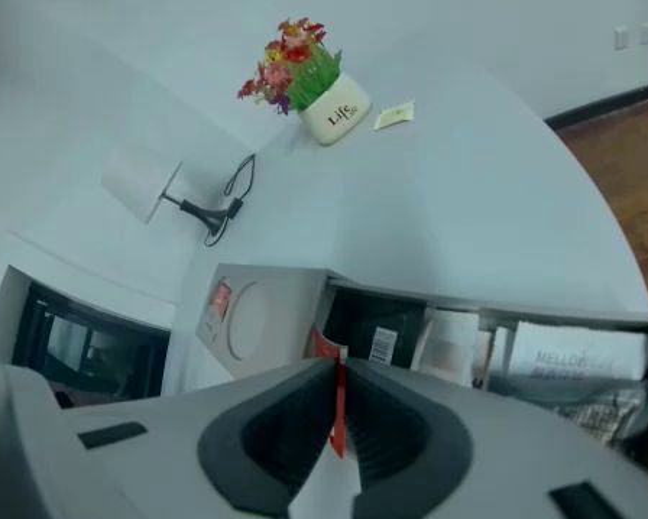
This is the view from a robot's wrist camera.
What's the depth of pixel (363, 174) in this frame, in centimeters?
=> Approximately 27 cm.
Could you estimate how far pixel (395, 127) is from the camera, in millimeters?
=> It's 261 mm away.
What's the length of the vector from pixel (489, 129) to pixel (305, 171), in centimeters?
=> The distance is about 30 cm.
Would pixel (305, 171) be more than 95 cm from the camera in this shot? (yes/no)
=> No.
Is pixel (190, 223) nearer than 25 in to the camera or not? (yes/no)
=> No.
